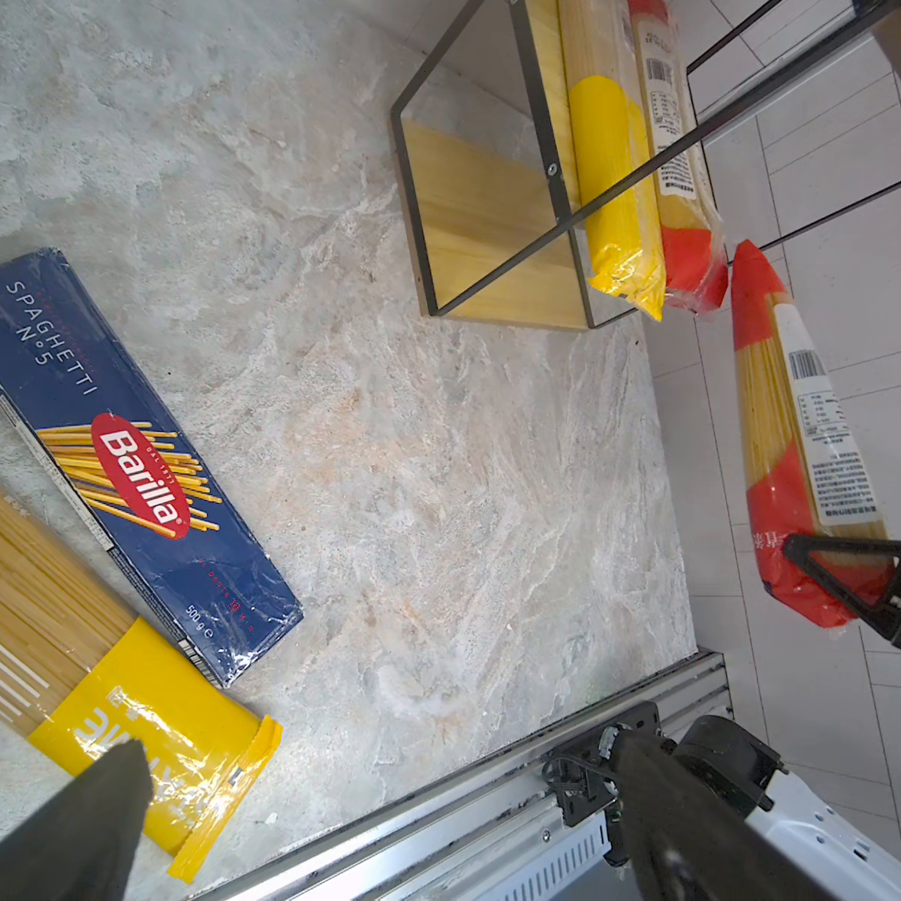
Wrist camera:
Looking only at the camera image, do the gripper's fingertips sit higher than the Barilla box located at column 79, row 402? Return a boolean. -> False
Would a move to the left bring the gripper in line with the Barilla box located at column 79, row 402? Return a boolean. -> True
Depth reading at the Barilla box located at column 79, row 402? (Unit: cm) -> 29.7
